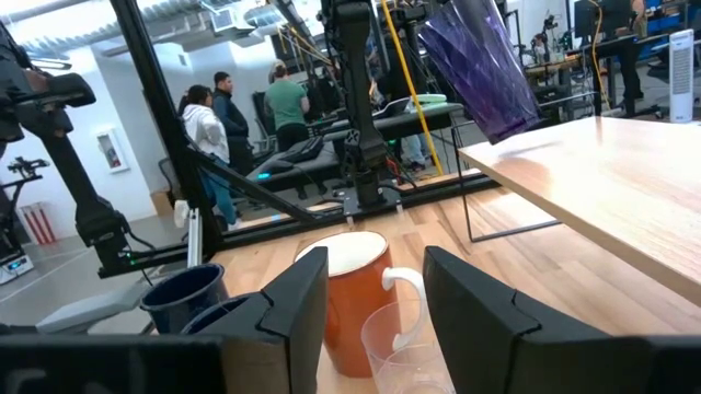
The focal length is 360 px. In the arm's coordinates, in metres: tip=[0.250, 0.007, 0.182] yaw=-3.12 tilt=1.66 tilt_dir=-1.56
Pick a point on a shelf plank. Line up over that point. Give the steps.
Shelf plank: at (613, 186)
Spot straight below the gripper: below the image
Gap right in the image ≈ 0.188 m
Gap up in the image ≈ 0.173 m
Image right, in the arm's axes = (cos(yaw), sin(yaw)) = (cos(-3.12), sin(-3.12)) = (-1.000, -0.022)
Image up, in the arm's axes = (-sin(yaw), cos(yaw)) = (0.022, -1.000)
Move = gap right · image right + gap up · image up = 0.188 · (-1.000, -0.022) + 0.173 · (0.022, -1.000) = (-0.184, -0.177) m
New position = tip + move = (0.250, 0.007) + (-0.184, -0.177) = (0.066, -0.170) m
Length of the move = √((-0.184)² + (-0.177)²) = 0.255 m
Lined up already (within 0.02 m)? 0.255 ≥ 0.02, so no
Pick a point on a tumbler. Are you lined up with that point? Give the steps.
Tumbler: at (479, 64)
Spot straight below the gripper: below the image
Gap right in the image ≈ 0.153 m
Gap up in the image ≈ 0.343 m
Image right, in the arm's axes = (cos(yaw), sin(yaw)) = (cos(-3.12), sin(-3.12)) = (-1.000, -0.022)
Image up, in the arm's axes = (-sin(yaw), cos(yaw)) = (0.022, -1.000)
Move = gap right · image right + gap up · image up = 0.153 · (-1.000, -0.022) + 0.343 · (0.022, -1.000) = (-0.145, -0.346) m
New position = tip + move = (0.250, 0.007) + (-0.145, -0.346) = (0.105, -0.339) m
Length of the move = √((-0.145)² + (-0.346)²) = 0.375 m
Lined up (within 0.02 m)? 0.375 ≥ 0.02, so no
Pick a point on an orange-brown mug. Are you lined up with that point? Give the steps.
Orange-brown mug: at (356, 294)
Spot straight below the gripper: below the image
Gap right in the image ≈ -0.032 m
Gap up in the image ≈ 0.169 m
Image right, in the arm's axes = (cos(yaw), sin(yaw)) = (cos(-3.12), sin(-3.12)) = (-1.000, -0.022)
Image up, in the arm's axes = (-sin(yaw), cos(yaw)) = (0.022, -1.000)
Move = gap right · image right + gap up · image up = -0.032 · (-1.000, -0.022) + 0.169 · (0.022, -1.000) = (0.036, -0.168) m
New position = tip + move = (0.250, 0.007) + (0.036, -0.168) = (0.286, -0.161) m
Length of the move = √(0.036² + (-0.168)²) = 0.172 m
Lined up (within 0.02 m)? 0.172 ≥ 0.02, so no
